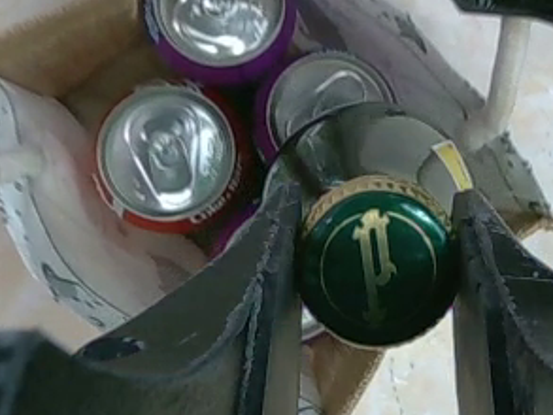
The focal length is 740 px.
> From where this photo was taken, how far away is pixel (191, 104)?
30.5 cm
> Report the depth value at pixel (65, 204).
31.8 cm
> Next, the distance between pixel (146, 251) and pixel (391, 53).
15.1 cm
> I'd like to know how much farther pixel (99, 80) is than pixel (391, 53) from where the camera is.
11.0 cm
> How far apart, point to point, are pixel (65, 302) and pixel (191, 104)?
9.0 cm
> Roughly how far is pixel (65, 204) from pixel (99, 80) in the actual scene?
11.4 cm
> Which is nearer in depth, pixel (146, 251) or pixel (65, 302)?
Pixel (65, 302)
